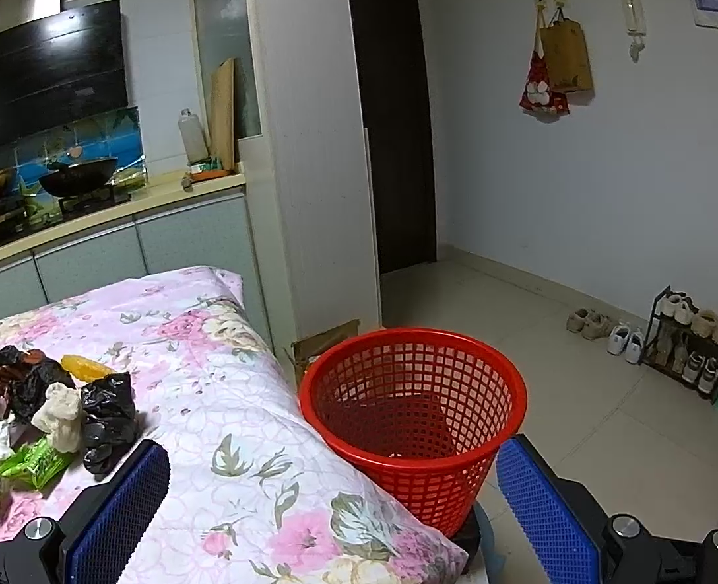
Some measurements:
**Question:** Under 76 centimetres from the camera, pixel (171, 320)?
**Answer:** yes

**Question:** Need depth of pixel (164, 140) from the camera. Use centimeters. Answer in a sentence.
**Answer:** Pixel (164, 140) sits about 156.9 centimetres away.

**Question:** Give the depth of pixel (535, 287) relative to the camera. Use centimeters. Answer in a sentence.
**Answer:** It's 209.0 centimetres away.

